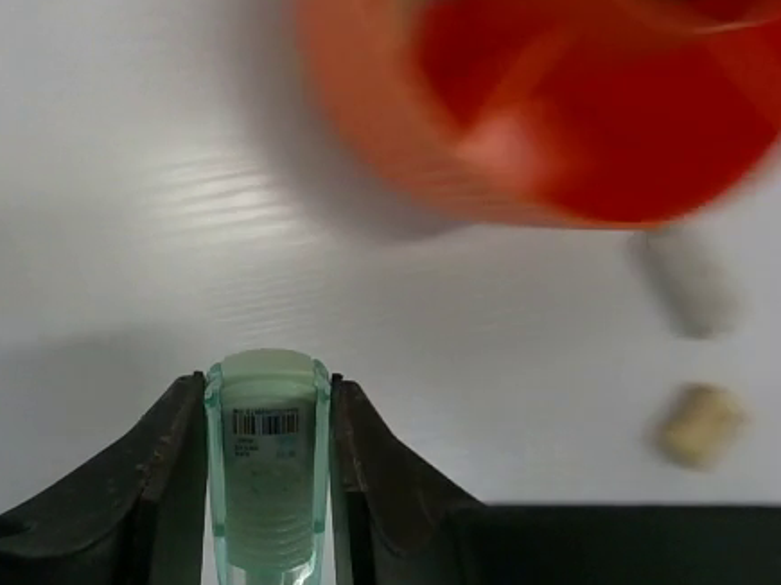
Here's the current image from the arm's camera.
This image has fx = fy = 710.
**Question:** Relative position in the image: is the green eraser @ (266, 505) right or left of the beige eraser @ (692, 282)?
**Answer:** left

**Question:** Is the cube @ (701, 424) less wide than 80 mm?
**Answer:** yes

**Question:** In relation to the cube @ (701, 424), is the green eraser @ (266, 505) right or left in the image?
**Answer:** left

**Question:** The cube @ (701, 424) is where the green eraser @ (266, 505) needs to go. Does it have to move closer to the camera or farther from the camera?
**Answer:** farther

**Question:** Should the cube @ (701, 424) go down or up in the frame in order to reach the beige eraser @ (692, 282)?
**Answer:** up

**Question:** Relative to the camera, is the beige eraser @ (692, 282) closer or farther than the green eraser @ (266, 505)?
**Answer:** farther

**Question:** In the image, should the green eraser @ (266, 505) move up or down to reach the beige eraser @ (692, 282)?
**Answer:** up

